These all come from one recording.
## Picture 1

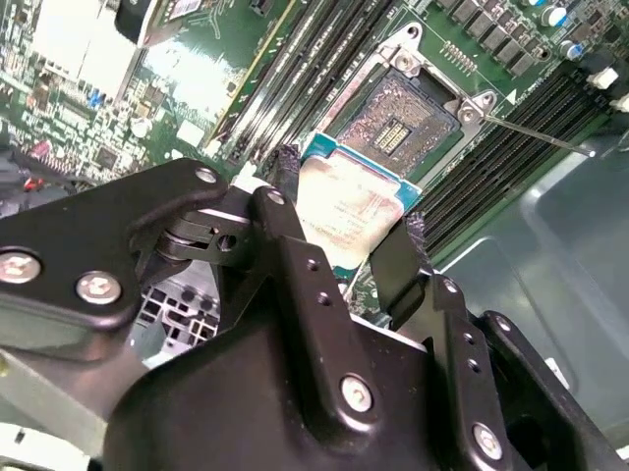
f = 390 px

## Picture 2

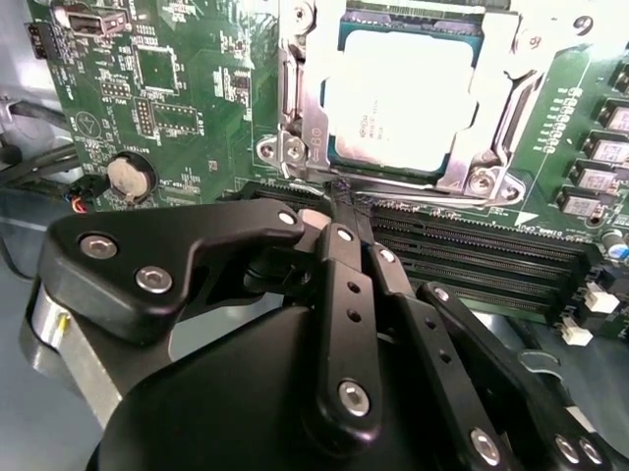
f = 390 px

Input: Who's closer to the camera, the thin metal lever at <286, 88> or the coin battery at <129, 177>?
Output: Comparing how far the thin metal lever at <286, 88> and the coin battery at <129, 177> are from the camera, the nearer is the thin metal lever.
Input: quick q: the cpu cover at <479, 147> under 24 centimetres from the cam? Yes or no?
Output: Yes.
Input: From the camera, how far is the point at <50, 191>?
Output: Measured from the camera, the point at <50, 191> is 22.4 centimetres away.
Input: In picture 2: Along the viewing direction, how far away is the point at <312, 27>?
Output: In camera coordinates, the point at <312, 27> has a depth of 12.2 centimetres.
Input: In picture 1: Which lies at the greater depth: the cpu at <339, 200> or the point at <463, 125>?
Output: Between the cpu at <339, 200> and the point at <463, 125>, the greater distance from the camera belongs to the point at <463, 125>.
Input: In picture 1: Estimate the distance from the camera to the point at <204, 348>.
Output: The estimated depth of the point at <204, 348> from the camera is 6.6 centimetres.
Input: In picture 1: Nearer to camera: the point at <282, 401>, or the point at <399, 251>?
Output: Depth-wise, of the point at <282, 401> and the point at <399, 251>, the nearer is the point at <282, 401>.
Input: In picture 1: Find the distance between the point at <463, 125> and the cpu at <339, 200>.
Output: As the crow flies, the point at <463, 125> to the cpu at <339, 200> is 11.4 centimetres.
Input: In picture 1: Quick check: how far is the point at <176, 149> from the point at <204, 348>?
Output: The vector from the point at <176, 149> to the point at <204, 348> has a length of 19.4 centimetres.
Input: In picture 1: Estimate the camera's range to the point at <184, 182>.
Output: The z-distance from the camera to the point at <184, 182> is 9.7 centimetres.
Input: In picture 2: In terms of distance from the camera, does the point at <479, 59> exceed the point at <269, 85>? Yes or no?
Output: No.
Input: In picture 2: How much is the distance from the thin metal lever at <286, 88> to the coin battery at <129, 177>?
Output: A string stretched from the thin metal lever at <286, 88> to the coin battery at <129, 177> would measure 8.8 centimetres.
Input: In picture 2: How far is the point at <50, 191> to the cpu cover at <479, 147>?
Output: Measured in 3D, the distance from the point at <50, 191> to the cpu cover at <479, 147> is 22.9 centimetres.
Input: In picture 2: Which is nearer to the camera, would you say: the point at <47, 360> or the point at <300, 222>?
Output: Out of the point at <47, 360> and the point at <300, 222>, closest to the camera is the point at <47, 360>.
